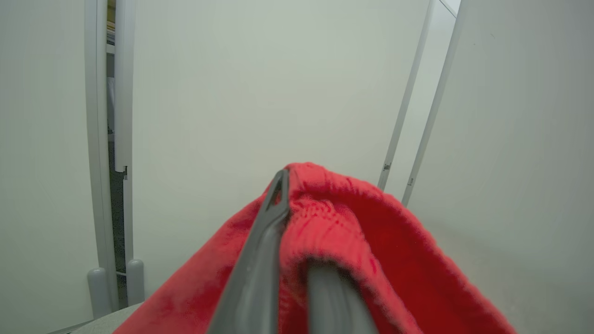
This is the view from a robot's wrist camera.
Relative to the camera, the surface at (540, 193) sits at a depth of 0.621 meters.
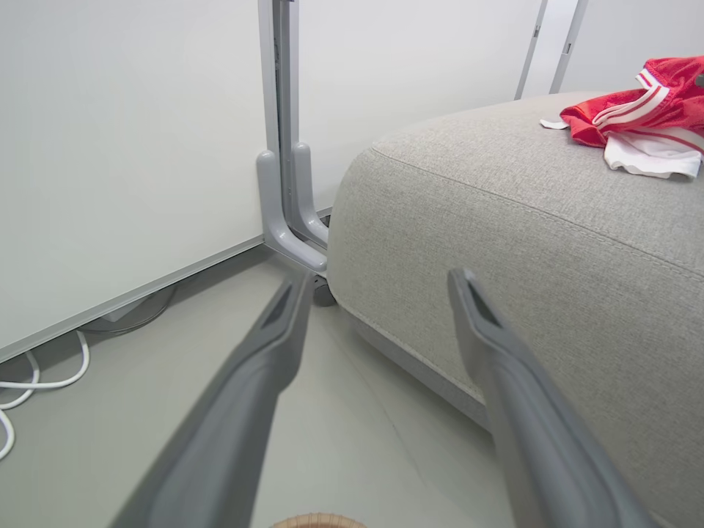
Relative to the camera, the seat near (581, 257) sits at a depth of 0.265 meters.
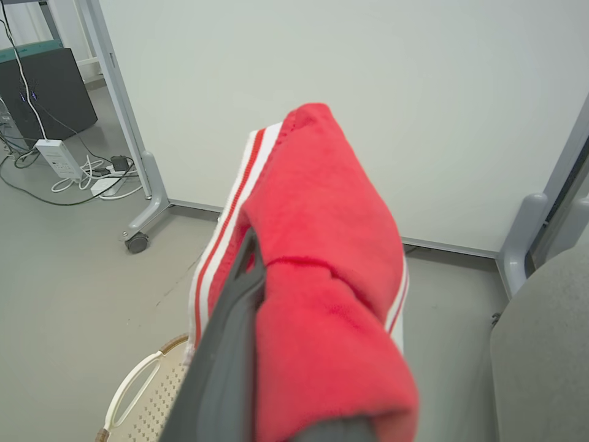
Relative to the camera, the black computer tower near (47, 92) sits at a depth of 1.461 meters.
